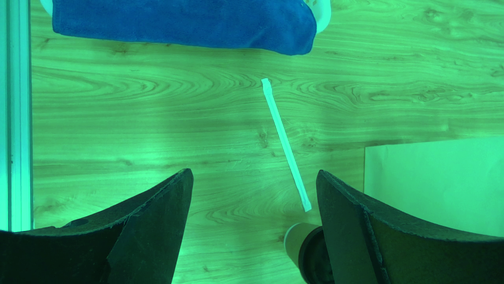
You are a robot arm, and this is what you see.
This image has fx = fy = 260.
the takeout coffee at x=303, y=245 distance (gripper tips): 239 mm.
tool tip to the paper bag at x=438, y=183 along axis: 101 mm.
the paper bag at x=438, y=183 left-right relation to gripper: Right.
